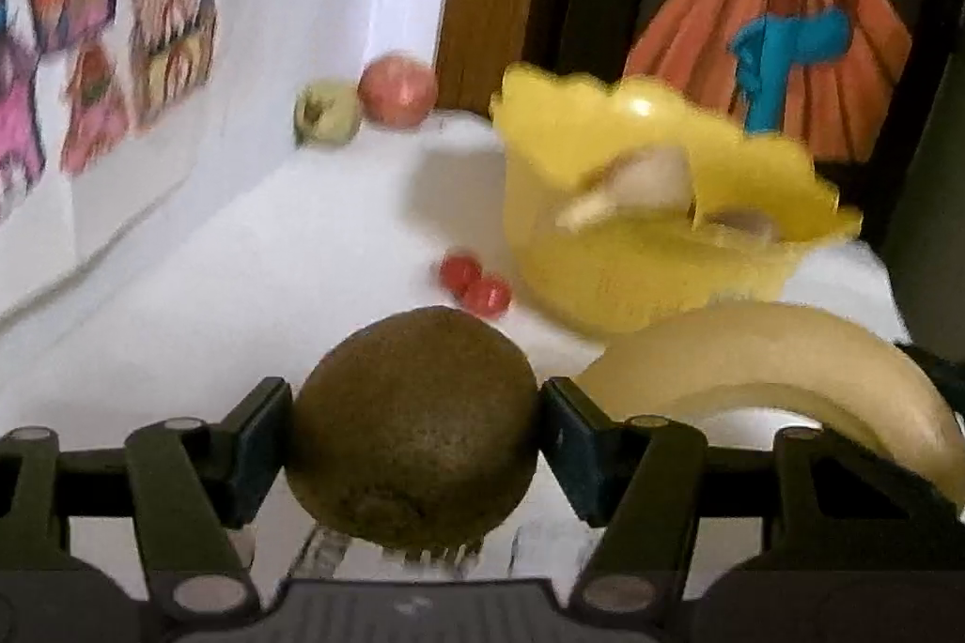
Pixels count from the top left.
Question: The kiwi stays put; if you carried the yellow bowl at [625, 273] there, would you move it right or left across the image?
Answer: left

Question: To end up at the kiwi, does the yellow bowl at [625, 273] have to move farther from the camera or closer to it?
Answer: closer

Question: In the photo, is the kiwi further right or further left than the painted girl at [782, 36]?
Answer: left

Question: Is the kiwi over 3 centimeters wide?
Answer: Yes.

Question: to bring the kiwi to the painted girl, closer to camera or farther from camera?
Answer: farther

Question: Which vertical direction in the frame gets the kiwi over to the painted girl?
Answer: up

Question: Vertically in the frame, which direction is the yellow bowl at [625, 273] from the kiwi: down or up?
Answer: up

